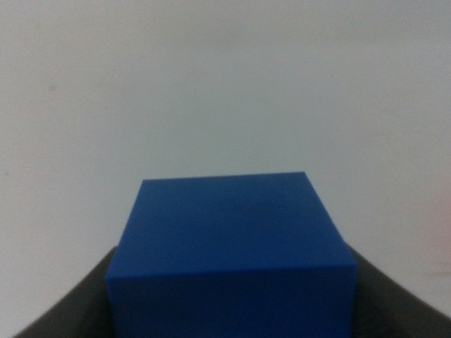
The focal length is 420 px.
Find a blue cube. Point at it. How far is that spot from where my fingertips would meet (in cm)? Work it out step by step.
Where the fingertips would meet: at (238, 273), depth: about 11.9 cm
Blue cube: at (234, 263), depth: about 9.6 cm
Ahead = object depth - fingertip depth = 9.6 - 11.9 = -2.3 cm
Right of the fingertips: about -0.2 cm
Down from the fingertips: about -0.8 cm
Straight-line distance = sqrt(ahead^2 + right^2 + down^2) = sqrt((-2.3)^2 + (-0.2)^2 + (-0.8)^2) = 2.4 cm
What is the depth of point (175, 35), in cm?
23.1
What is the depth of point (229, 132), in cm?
24.1
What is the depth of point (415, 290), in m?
0.26
